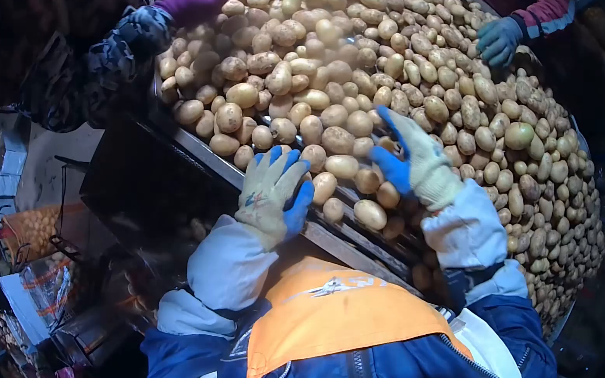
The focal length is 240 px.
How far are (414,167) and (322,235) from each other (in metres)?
0.189

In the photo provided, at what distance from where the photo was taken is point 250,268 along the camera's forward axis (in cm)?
30.9

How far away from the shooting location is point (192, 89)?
414 mm

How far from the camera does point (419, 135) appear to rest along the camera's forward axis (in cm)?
30.1

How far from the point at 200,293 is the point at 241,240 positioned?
0.327 ft

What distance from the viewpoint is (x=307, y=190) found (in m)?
0.368

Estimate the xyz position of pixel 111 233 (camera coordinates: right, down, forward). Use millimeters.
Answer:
(-418, 108, 391)

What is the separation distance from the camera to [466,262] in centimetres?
25.3

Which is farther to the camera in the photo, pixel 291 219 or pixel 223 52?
pixel 223 52

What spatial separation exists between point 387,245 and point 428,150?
0.236 m

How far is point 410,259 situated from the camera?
45.9 centimetres

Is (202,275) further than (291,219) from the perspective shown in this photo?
No

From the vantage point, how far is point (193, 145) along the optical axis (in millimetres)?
392

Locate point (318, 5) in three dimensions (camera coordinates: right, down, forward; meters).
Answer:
(0.048, -0.439, 0.446)

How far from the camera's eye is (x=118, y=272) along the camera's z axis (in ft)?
1.768

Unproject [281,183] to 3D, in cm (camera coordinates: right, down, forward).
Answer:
(-2.9, -0.7, 33.8)

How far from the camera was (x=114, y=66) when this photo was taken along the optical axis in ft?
0.695

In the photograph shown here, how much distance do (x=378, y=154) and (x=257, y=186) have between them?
0.609 feet

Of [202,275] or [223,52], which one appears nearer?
[202,275]

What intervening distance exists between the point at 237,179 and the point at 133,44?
0.280 m

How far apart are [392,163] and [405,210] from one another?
0.580 ft
